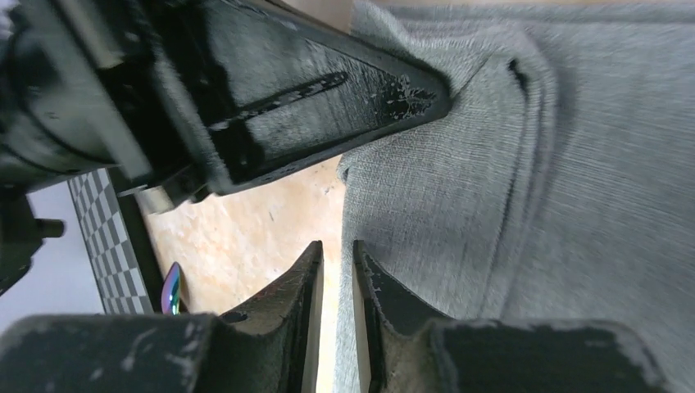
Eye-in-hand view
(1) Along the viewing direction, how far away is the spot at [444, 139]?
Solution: About 13.3 centimetres.
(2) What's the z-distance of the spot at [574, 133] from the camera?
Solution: About 10.4 centimetres.
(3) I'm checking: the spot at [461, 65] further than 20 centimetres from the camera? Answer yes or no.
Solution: No.
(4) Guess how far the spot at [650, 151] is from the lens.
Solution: About 9.3 centimetres.
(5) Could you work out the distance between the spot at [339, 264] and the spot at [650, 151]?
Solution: About 13.9 centimetres.
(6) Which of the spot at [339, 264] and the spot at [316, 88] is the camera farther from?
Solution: The spot at [339, 264].
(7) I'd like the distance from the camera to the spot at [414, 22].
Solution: About 13.0 centimetres.
